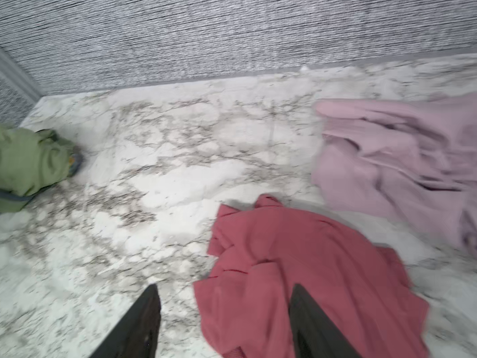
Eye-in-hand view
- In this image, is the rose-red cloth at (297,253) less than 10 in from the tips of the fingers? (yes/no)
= yes
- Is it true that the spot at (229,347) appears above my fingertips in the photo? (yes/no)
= no
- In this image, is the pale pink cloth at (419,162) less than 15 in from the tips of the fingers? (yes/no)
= yes
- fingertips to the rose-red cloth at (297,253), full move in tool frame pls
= 3.1 in to the right, 4.0 in down and 4.6 in forward
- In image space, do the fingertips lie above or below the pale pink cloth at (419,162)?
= below
